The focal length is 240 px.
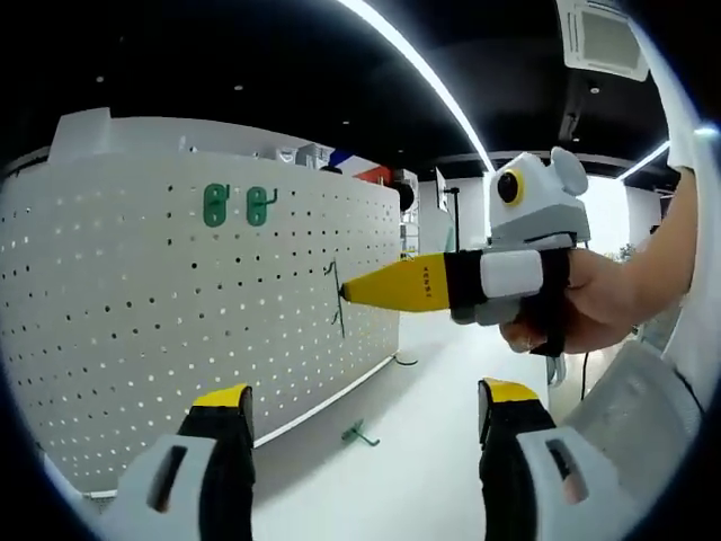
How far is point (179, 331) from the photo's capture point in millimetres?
180

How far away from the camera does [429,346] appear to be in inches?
22.71

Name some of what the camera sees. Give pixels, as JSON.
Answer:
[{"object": "white pegboard", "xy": [136, 316]}]

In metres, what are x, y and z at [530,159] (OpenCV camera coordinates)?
(0.115, -0.080, 0.121)

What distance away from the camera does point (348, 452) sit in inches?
10.15

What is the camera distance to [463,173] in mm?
4938

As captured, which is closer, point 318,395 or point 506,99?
point 318,395

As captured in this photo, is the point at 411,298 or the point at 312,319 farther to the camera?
the point at 312,319

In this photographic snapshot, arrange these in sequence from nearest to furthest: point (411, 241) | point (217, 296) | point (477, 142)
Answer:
point (217, 296), point (477, 142), point (411, 241)

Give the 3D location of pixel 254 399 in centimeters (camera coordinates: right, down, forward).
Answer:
(-14.0, 15.8, 25.3)

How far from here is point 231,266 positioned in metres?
0.23

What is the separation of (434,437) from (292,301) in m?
0.28

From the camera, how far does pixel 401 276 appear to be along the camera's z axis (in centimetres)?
10.6

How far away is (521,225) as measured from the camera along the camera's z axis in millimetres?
136

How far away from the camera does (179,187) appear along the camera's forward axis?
0.17 meters

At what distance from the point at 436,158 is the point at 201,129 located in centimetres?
437.2

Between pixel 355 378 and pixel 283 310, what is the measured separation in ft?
0.72

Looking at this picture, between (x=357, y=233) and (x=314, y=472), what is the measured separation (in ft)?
1.19
